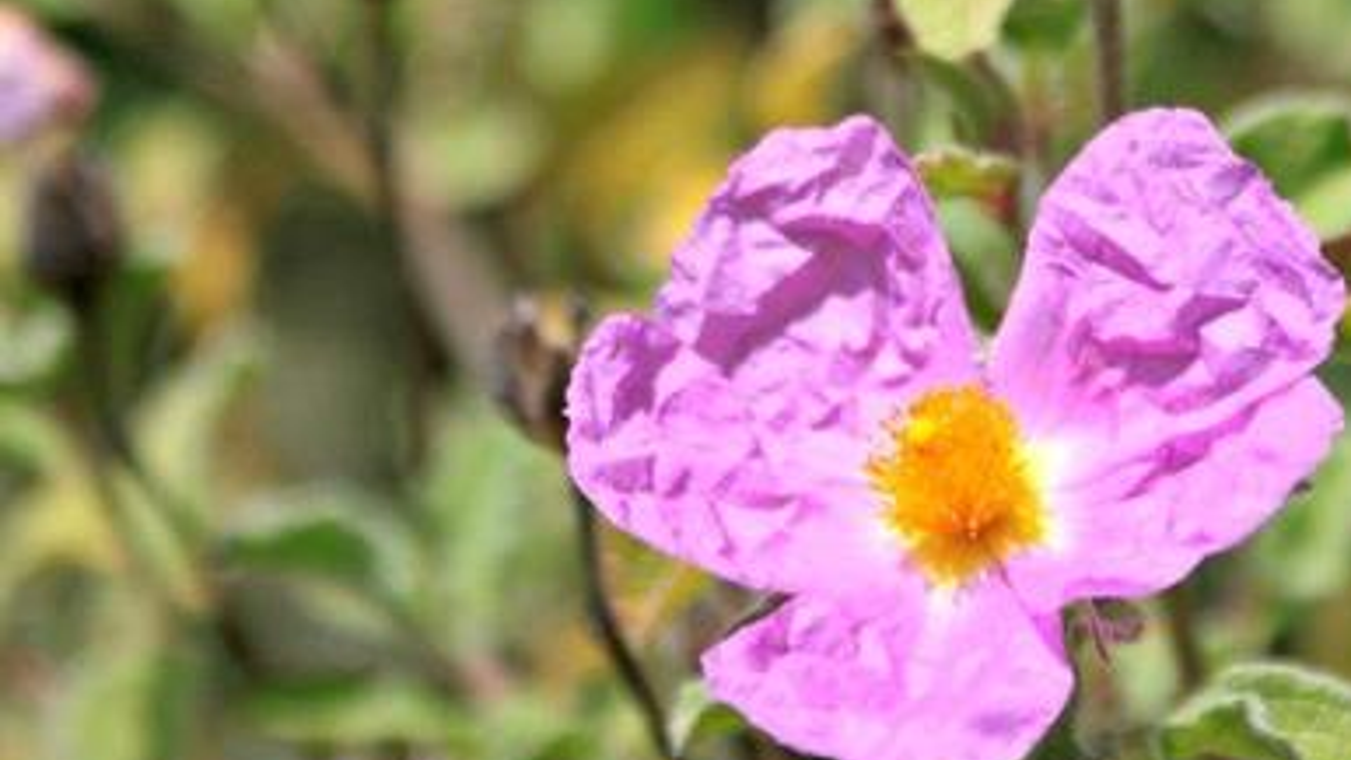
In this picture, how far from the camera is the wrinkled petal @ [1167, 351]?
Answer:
33.4 centimetres
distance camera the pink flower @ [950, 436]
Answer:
33.8 centimetres
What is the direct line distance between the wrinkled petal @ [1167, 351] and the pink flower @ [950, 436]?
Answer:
1.5 centimetres
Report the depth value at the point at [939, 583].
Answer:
33.9 centimetres
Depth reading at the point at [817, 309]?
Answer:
34.0 centimetres
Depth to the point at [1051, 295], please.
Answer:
33.6 centimetres
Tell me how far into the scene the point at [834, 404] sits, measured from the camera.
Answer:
34.3 centimetres
